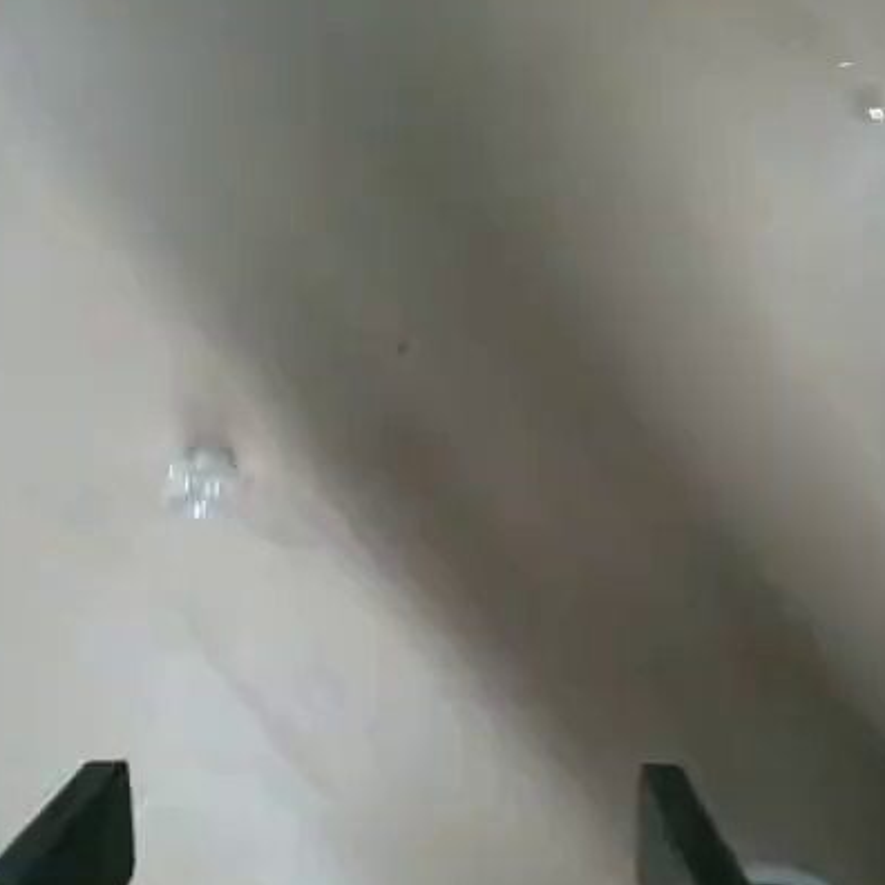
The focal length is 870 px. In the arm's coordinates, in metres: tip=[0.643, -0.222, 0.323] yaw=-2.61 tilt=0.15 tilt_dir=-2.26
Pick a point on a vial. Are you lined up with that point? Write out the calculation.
Vial: at (202, 483)
Spot straight below the gripper: (348, 543)
Error right in the picture ~ -0.077 m
Error up in the picture ~ 0.034 m
Picture right, in the arm's axes = (cos(yaw), sin(yaw)) = (cos(-2.61), sin(-2.61)) = (-0.862, -0.507)
Picture up, in the arm's axes = (-sin(yaw), cos(yaw)) = (0.507, -0.862)
Move = error right * picture right + error up * picture up = -0.077 * (-0.862, -0.507) + 0.034 * (0.507, -0.862) = (0.084, 0.010) m
Target = tip + move = (0.643, -0.222) + (0.084, 0.010) = (0.727, -0.212) m
Length of the move = sqrt(0.084**2 + 0.010**2) = 0.085 m
Lined up (within 0.02 m)? 0.085 >= 0.02, so no
